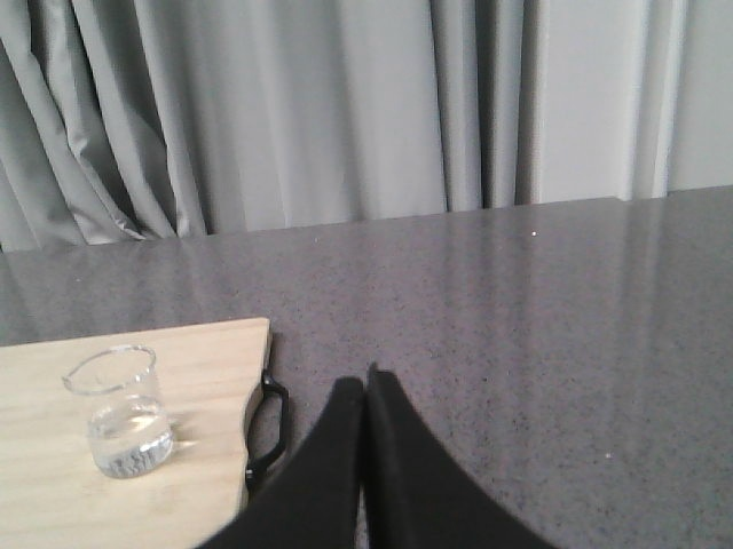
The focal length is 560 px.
**Estimate the distance from the camera to the black loop handle.
1) 166 mm
2) 84 mm
3) 327 mm
4) 646 mm**
3) 327 mm

**In the gripper's own frame, what is the left/right and up/down move toward the black loop handle?
1) 65 mm to the left, then 158 mm up
2) 65 mm to the right, then 158 mm down
3) 65 mm to the left, then 158 mm down
4) 65 mm to the right, then 158 mm up**
3) 65 mm to the left, then 158 mm down

